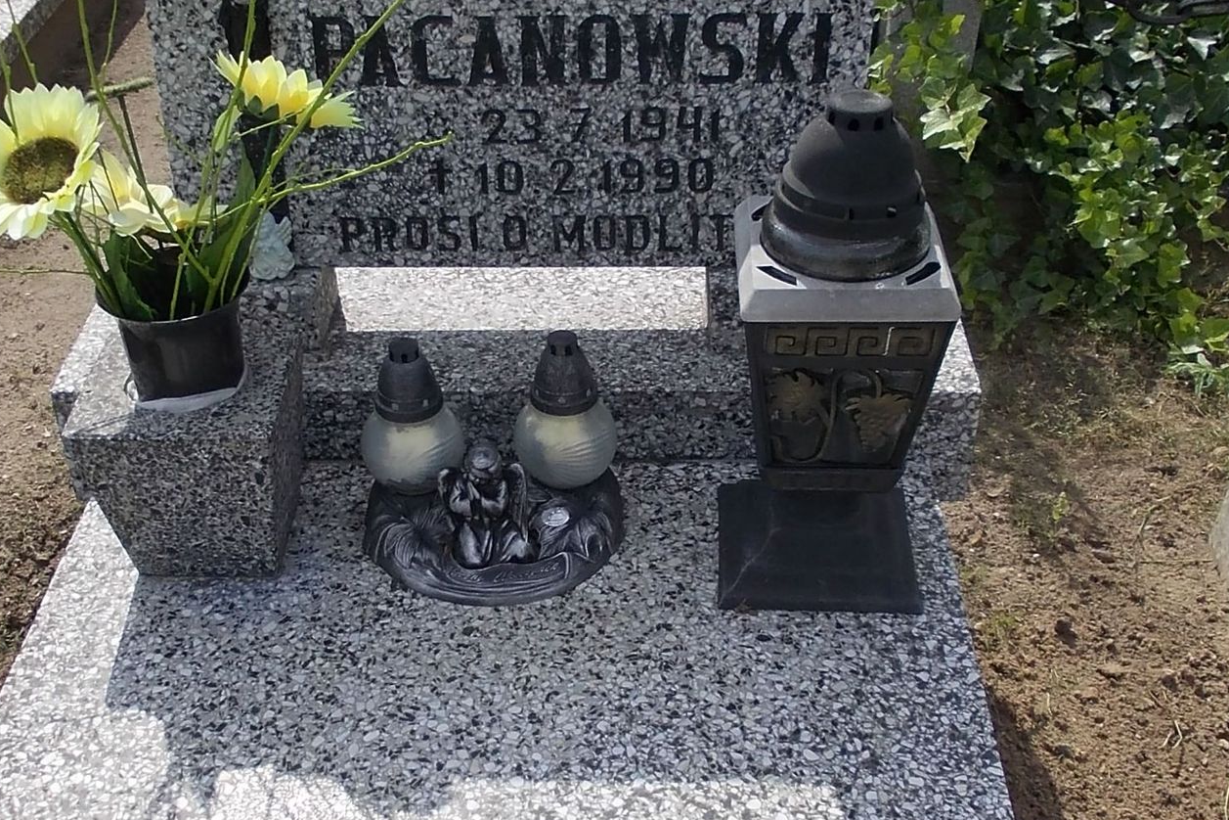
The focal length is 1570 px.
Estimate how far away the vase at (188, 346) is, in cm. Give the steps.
Edge pixels: (127, 363), (243, 345)
Actual size ≈ 11.6 cm
Size in the image = √((243 − 127)² + (363 − 345)²) = 117 px
Distance = focal length × actual size / size in the image = 1570 × 11.6 / 117 = 155.7 cm
